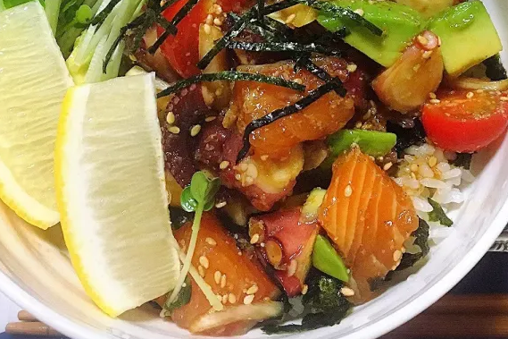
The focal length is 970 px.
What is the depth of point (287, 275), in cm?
24.8
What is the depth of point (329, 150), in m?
0.26
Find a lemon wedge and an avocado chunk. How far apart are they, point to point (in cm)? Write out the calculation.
Lemon wedge: at (114, 193), depth ≈ 23.9 cm
Avocado chunk: at (383, 20), depth ≈ 25.4 cm
Difference across the image ≈ 7.9 cm
Depth difference = 25.4 − 23.9 = 1.5 cm
Distance = √(difference across the image² + depth difference²) = √(7.9² + 1.5²) = 8.0 cm
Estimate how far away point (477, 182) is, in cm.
27.5
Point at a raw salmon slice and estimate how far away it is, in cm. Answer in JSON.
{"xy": [366, 217], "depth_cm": 24.7}
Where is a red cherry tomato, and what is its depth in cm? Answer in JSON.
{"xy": [190, 25], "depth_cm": 26.3}
